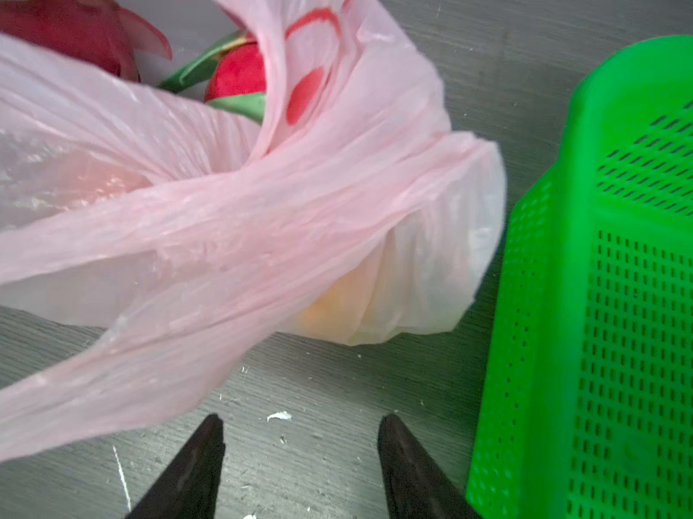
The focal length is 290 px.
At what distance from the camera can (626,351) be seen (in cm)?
22.5

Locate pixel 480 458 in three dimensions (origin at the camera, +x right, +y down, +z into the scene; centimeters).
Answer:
(7.7, 10.9, 18.2)

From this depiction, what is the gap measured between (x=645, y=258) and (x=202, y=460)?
309mm

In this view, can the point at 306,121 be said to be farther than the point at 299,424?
No

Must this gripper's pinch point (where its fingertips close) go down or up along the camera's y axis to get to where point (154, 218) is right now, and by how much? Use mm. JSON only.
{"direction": "up", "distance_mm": 63}

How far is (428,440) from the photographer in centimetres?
19.9

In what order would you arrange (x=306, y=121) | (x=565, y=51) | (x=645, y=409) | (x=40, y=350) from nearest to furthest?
(x=306, y=121) → (x=40, y=350) → (x=645, y=409) → (x=565, y=51)

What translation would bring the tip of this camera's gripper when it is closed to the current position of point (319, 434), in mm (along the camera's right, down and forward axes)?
(-7, 57, 97)

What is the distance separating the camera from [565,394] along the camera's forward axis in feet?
0.382

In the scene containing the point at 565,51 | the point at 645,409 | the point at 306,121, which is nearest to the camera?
the point at 306,121

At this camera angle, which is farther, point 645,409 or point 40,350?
point 645,409

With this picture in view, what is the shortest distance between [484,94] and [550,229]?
173mm

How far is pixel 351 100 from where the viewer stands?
0.101 metres

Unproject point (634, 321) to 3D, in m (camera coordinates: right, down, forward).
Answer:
(0.197, 0.041, 0.231)

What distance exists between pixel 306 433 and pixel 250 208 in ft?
0.519

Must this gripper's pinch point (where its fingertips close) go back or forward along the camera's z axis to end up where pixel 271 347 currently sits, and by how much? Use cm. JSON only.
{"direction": "forward", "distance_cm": 10.4}

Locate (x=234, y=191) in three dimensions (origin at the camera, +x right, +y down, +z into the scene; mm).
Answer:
(-36, -20, 89)

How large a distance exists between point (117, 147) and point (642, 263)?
32.9 cm

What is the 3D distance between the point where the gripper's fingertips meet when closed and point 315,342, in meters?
0.109

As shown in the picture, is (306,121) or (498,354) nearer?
(306,121)

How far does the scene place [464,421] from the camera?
205 mm

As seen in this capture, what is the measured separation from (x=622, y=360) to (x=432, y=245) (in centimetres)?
20.7

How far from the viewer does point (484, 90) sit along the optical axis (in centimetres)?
26.3

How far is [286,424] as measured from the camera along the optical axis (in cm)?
18.9

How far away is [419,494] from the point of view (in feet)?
0.223

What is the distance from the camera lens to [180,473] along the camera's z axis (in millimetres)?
62

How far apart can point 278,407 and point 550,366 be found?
5.96 inches
